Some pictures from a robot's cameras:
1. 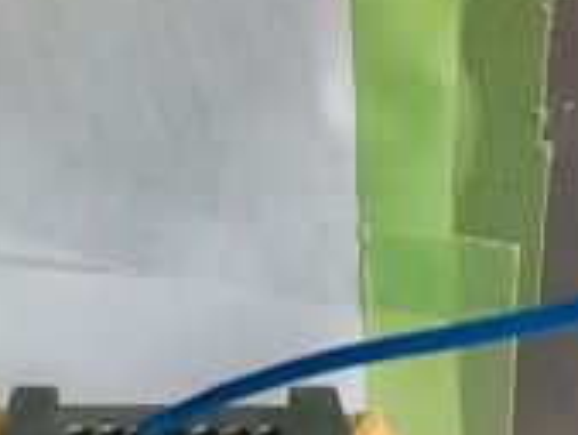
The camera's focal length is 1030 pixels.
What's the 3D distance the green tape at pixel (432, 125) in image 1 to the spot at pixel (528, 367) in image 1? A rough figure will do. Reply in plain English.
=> About 72 millimeters.
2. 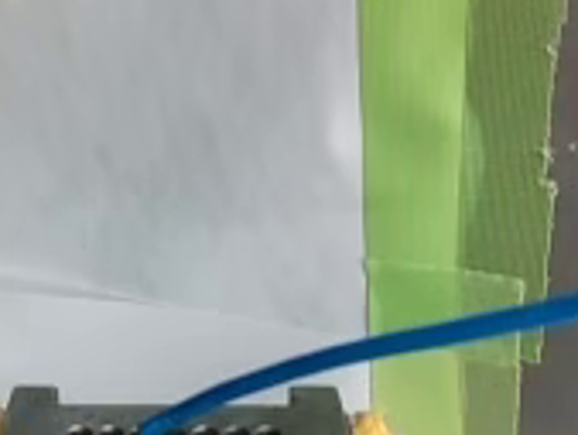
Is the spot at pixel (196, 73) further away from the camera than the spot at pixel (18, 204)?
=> No.
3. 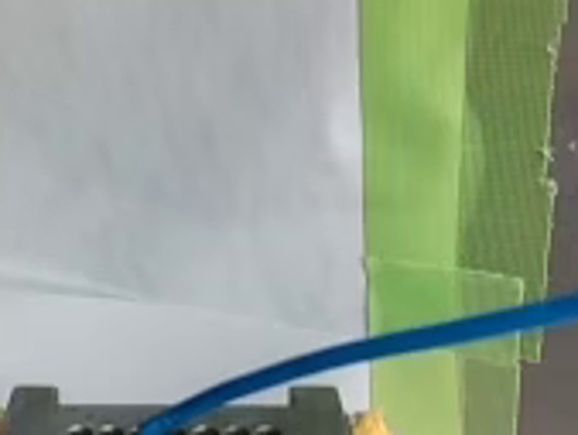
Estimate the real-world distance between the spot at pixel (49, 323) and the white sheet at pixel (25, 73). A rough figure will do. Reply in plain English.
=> Straight line: 94 millimeters.
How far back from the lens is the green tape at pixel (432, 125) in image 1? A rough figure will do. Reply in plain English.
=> Somewhere near 245 millimeters.
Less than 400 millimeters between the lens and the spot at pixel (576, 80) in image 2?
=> Yes.
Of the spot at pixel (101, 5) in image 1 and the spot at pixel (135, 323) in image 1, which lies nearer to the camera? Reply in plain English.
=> The spot at pixel (101, 5) in image 1 is closer to the camera.
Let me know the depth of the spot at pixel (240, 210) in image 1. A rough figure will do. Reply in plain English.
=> 283 millimeters from the camera.
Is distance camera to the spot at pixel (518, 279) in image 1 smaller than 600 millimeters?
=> Yes.
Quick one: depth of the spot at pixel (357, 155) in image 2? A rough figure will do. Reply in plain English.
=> It's 257 millimeters away.
